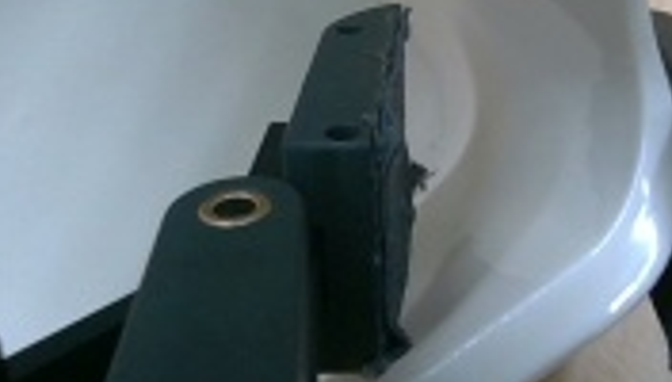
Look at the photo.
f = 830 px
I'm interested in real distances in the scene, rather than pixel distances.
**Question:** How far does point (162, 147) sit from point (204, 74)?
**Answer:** About 0.015m

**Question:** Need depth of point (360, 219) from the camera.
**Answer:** About 0.080m

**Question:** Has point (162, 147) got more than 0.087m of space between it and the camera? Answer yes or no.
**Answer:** Yes

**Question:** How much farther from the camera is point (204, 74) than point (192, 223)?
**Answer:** About 0.075m

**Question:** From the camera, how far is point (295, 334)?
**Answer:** About 0.063m

